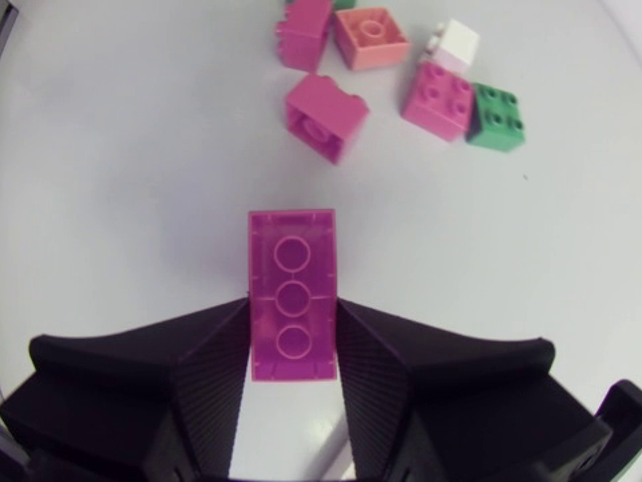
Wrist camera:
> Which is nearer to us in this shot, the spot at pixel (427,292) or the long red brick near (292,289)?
The long red brick near (292,289) is nearer.
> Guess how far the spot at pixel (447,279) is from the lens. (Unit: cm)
Roughly 14.4 cm.
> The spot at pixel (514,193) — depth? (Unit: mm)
Close to 152 mm.
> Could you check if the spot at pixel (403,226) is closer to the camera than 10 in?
Yes.
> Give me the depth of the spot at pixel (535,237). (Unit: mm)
I'd say 151 mm.
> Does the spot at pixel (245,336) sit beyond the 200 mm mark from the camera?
No.
